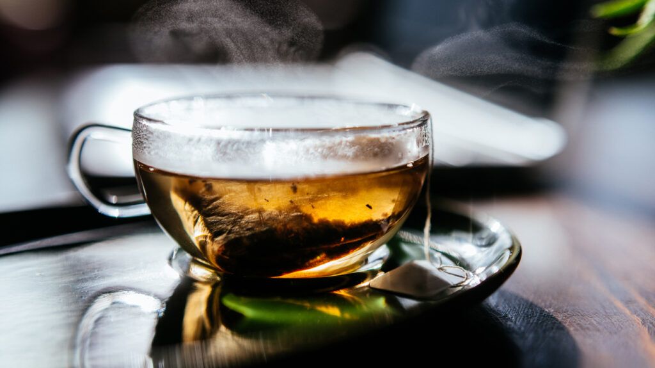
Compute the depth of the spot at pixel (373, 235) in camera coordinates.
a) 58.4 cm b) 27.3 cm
b
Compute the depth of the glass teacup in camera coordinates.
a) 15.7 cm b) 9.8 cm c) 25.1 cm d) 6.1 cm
c
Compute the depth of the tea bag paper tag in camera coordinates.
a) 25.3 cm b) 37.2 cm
a
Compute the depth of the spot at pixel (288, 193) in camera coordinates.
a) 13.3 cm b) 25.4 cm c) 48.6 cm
b
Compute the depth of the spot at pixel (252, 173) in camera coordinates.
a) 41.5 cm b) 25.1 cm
b
